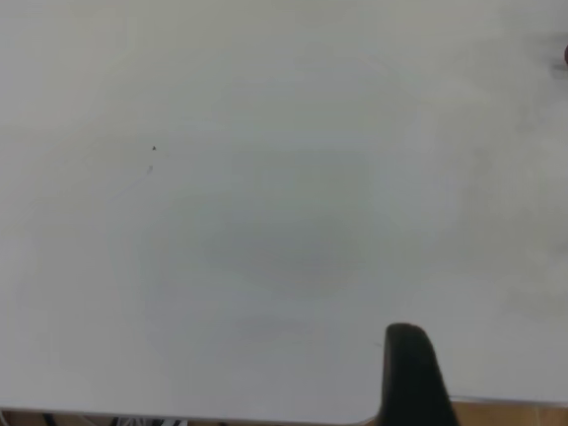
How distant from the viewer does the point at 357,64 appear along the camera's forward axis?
0.583 metres

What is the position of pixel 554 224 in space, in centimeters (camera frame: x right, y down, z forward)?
(22.7, 1.0, 50.5)

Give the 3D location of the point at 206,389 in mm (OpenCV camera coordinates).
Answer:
(-58, 132, 453)

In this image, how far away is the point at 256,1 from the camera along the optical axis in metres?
0.621

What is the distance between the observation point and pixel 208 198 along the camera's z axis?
52.3 centimetres

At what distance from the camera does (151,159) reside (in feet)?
1.777

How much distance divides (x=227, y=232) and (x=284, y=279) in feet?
0.211

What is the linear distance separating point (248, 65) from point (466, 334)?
1.044 feet

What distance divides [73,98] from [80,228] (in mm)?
135

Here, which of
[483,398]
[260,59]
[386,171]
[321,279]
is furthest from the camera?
[260,59]

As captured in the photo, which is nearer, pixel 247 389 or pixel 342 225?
pixel 247 389

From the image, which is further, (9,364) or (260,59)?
(260,59)

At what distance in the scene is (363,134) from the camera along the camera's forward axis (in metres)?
0.548

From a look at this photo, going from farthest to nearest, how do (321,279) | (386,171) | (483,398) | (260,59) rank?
(260,59) > (386,171) > (321,279) > (483,398)

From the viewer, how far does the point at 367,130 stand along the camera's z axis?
1.804ft

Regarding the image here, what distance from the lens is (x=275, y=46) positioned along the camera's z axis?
595mm

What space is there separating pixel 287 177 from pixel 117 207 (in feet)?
0.483

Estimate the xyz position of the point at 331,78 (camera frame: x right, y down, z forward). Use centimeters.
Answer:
(4.5, -12.8, 57.7)

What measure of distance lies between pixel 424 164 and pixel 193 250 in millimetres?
215

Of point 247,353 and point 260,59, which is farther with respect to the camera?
point 260,59

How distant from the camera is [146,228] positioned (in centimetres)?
51.2

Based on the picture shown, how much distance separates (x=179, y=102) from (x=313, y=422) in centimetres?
31.0

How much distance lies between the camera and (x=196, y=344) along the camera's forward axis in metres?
0.467
